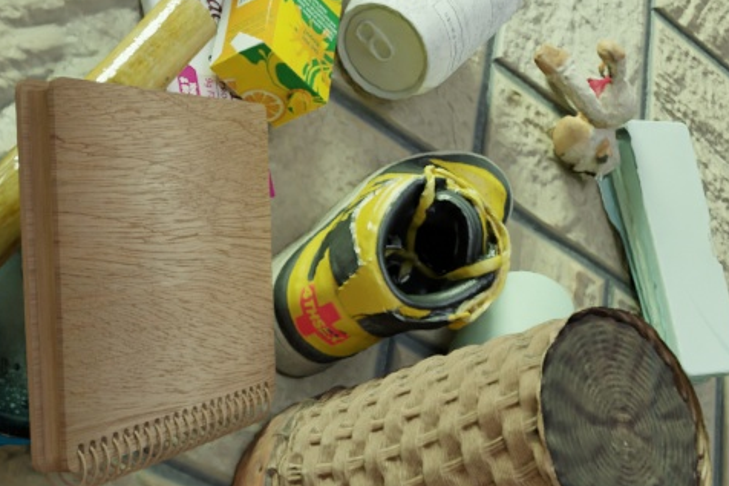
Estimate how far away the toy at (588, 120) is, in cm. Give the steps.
Opposite edges: (557, 47), (584, 175)
True size ≈ 9.6 cm
Apparent size = √((584 − 557)² + (175 − 47)²) = 131 px
Focal length ≈ 1410 px
Distance = focal length × true size ÷ apparent size = 1410 × 9.6 ÷ 131 = 103.3 cm
